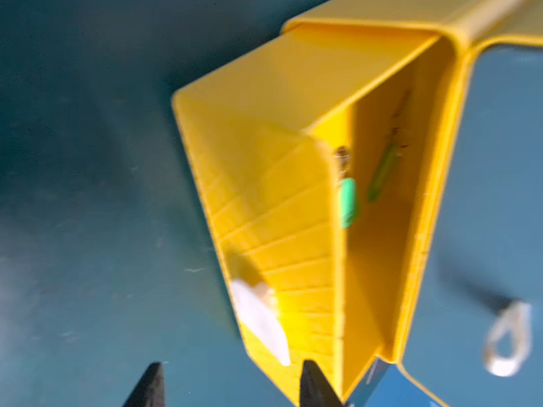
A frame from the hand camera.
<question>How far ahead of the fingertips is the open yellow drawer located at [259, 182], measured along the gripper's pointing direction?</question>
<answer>roughly 2.9 centimetres</answer>
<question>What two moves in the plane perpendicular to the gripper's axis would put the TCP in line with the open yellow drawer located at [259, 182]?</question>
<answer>right 0.8 centimetres; up 3.7 centimetres</answer>
